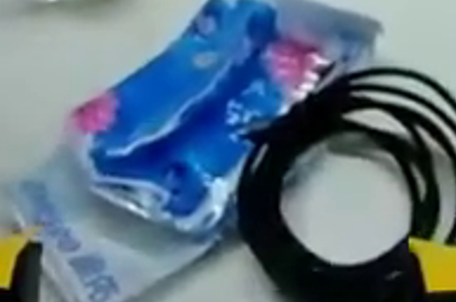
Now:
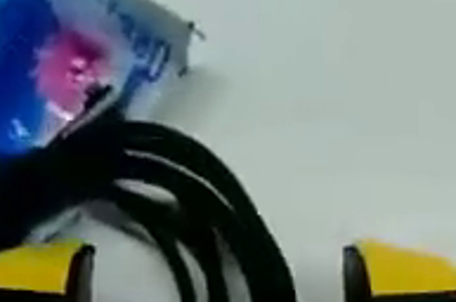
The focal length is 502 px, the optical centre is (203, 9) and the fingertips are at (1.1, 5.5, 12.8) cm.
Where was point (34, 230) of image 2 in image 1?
[296, 160]
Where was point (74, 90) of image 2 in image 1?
[300, 74]
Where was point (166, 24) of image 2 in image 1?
[360, 24]
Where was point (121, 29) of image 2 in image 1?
[328, 31]
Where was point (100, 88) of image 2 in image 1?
[326, 67]
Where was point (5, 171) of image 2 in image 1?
[274, 121]
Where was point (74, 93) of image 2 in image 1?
[301, 76]
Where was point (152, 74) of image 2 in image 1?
[353, 57]
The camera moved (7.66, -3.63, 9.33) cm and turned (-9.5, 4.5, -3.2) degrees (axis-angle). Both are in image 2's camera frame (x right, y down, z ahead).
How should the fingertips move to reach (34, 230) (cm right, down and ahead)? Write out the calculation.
Match in image 1: (296, 160)
Lens distortion: too large to triangulate
Depth by eye ≈ 14.3 cm
Right of the camera ≈ -5.4 cm
Down from the camera ≈ 7.1 cm
From the fingertips = (right, down, depth) - fingertips = (-5.4, 7.1, 14.3) - (1.1, 5.5, 12.8) = (-6.5, 1.6, 1.5) cm
Would closing now pinch that exact spot? no
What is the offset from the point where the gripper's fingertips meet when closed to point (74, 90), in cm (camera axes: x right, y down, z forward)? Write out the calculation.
Match in image 1: (300, 74)
Lens distortion: small
Without the rotation = (300, 74) rotated by (9.5, -4.5, 3.2) degrees = (258, -6)
Disparity in x = 258 - 74 = 184 px
Pixels from centre = 258 - 203 = 55 px
Depth = (focal length · move right - pixels from centre · move ahead) / disparity = (502 · 7.66 - 55 · 9.33) / 184 = (3845.32 - 513.15) / 184 = 3332.17 / 184 = 18.1 cm
Right of the camera ≈ -4.8 cm
Down from the camera ≈ 3.1 cm
From the fingertips = (right, down, depth) - fingertips = (-4.8, 3.1, 18.1) - (1.1, 5.5, 12.8) = (-5.9, -2.4, 5.3) cm
Would closing now pinch that exact spot? no
